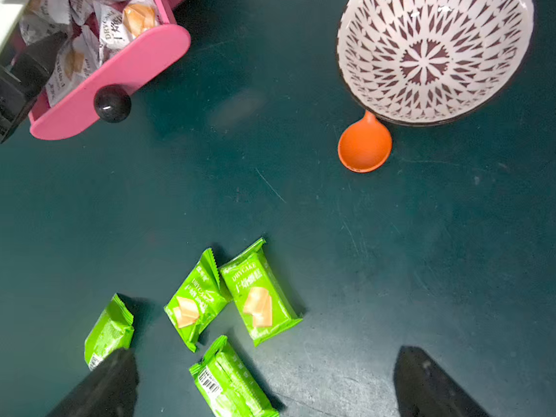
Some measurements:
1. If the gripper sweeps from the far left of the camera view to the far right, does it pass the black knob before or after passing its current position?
Before
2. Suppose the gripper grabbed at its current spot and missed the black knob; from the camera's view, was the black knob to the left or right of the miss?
Left
